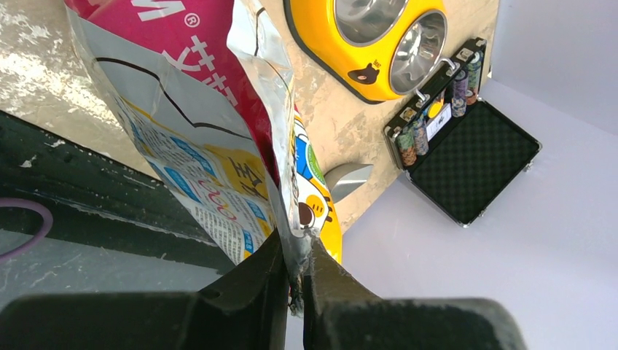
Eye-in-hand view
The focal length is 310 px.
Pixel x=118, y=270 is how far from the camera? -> Approximately 0.433 m
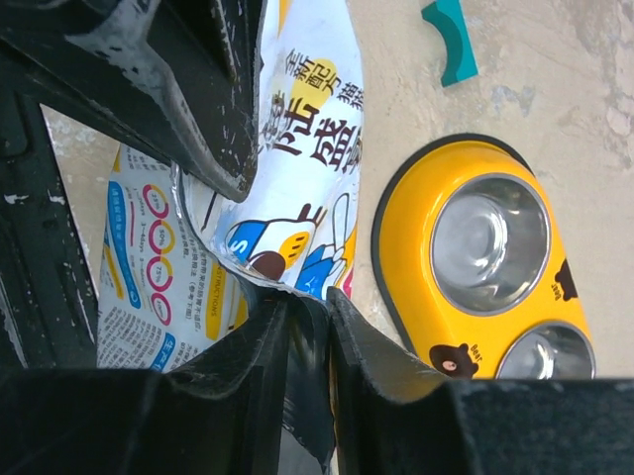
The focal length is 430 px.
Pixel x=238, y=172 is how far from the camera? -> Approximately 0.120 m
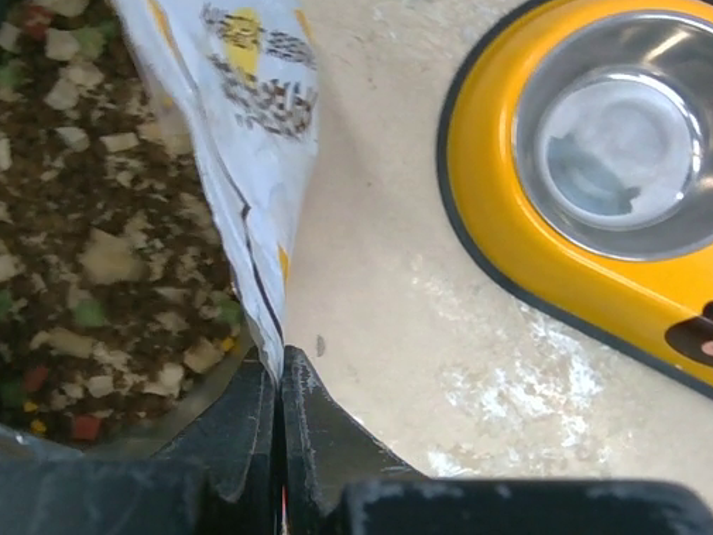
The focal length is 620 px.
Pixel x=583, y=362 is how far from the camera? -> Approximately 0.403 m
